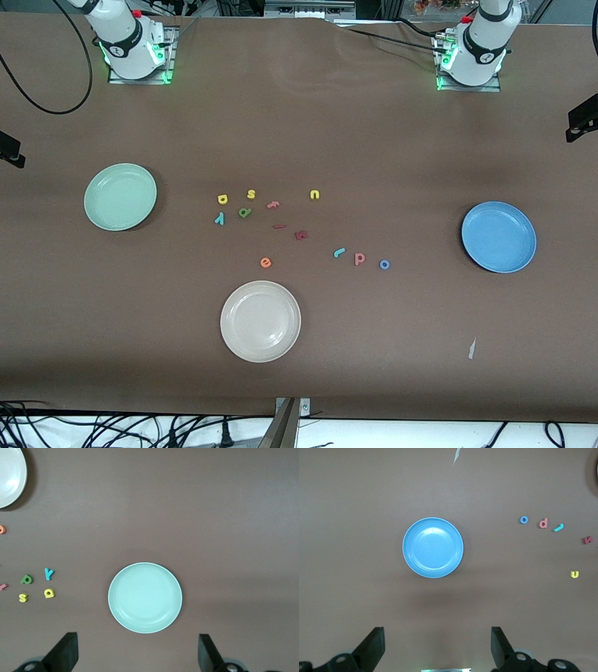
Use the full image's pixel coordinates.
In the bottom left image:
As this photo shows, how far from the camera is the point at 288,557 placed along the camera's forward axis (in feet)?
1.731

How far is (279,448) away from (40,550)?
670 millimetres

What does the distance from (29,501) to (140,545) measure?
319mm

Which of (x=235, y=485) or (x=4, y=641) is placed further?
(x=4, y=641)

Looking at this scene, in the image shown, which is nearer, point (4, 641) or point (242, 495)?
point (242, 495)

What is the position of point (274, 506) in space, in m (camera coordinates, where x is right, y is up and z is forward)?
(0.317, 0.136, 0.513)

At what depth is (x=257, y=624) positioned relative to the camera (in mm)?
557

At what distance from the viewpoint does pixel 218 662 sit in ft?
0.366

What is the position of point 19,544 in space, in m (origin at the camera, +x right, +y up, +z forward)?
(-0.361, 0.044, 0.572)

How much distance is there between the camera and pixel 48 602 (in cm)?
59.1

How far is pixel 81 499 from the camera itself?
1.782ft

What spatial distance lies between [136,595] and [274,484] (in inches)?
17.97

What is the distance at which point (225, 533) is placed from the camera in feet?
1.740

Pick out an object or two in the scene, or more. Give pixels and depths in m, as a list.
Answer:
- green plate (145,598): 0.565 m

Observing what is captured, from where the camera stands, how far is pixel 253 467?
0.504 m

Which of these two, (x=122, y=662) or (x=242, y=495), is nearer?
(x=242, y=495)

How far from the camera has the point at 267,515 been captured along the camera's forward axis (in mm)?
517

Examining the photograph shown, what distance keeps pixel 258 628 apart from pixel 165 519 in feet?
1.300
